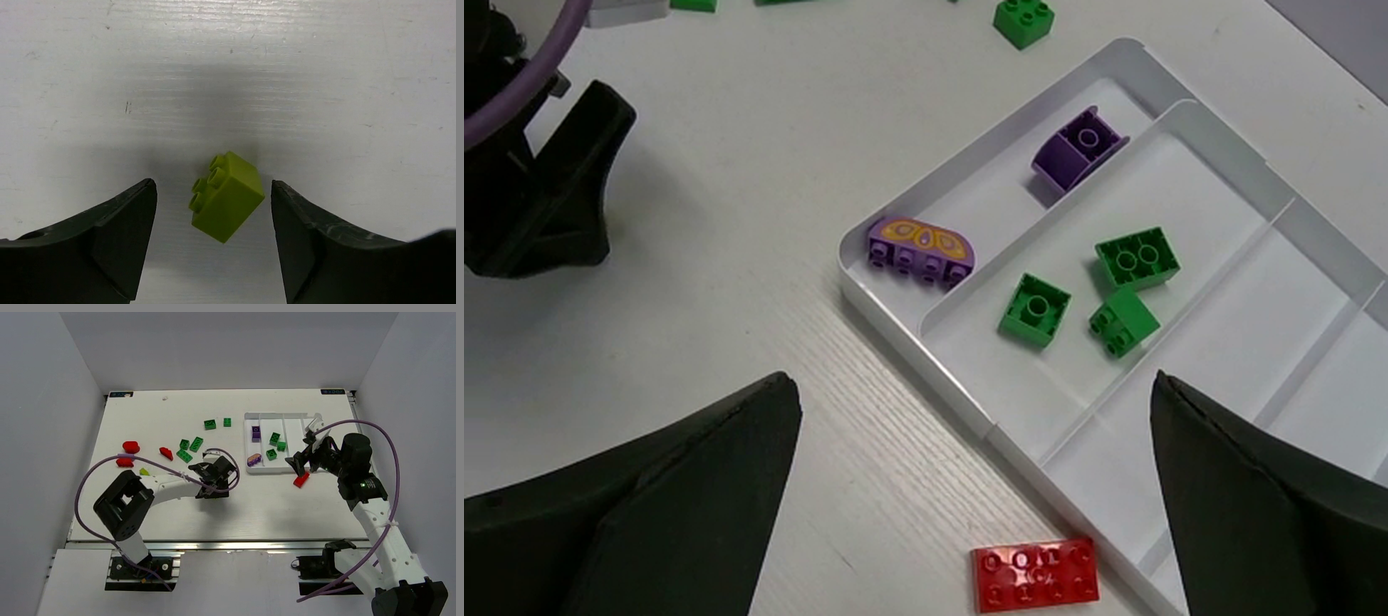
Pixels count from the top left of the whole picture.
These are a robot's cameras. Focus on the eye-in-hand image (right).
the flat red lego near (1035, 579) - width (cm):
3.0
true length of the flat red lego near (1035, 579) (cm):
6.5
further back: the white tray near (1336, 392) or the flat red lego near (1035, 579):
white tray
